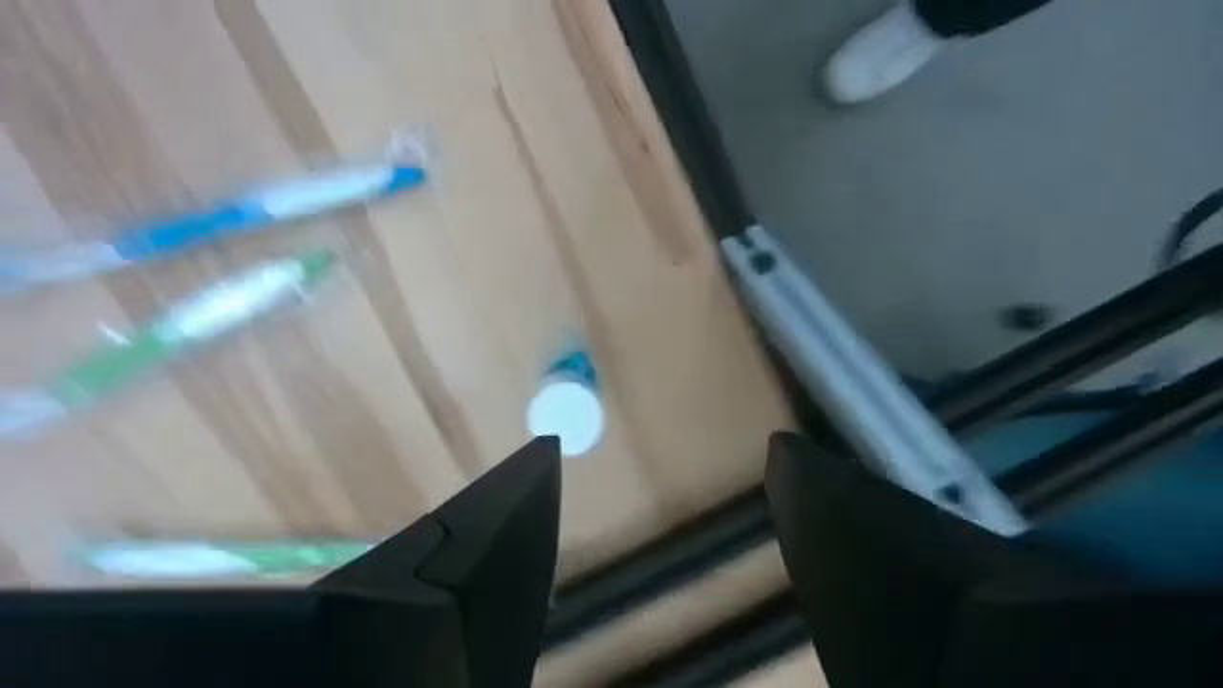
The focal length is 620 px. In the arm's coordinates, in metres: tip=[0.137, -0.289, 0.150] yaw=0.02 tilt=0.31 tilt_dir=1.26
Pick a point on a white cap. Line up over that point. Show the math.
White cap: at (566, 408)
Spot straight below the gripper: (602, 372)
Gap right in the picture: about -0.018 m
Gap up in the picture: about -0.003 m
Picture right, in the arm's axes = (cos(yaw), sin(yaw)) = (cos(0.02), sin(0.02)) = (1.000, 0.020)
Picture up, in the arm's axes = (-sin(yaw), cos(yaw)) = (-0.020, 1.000)
Move = gap right * picture right + gap up * picture up = -0.018 * (1.000, 0.020) + (-0.003) * (-0.020, 1.000) = (-0.018, -0.003) m
New position = tip + move = (0.137, -0.289) + (-0.018, -0.003) = (0.119, -0.292) m
Distance to move = sqrt((-0.018)^2 + (-0.003)^2) = 0.018 m
Lined up already (within 0.02 m)? 0.018 < 0.02, so yes
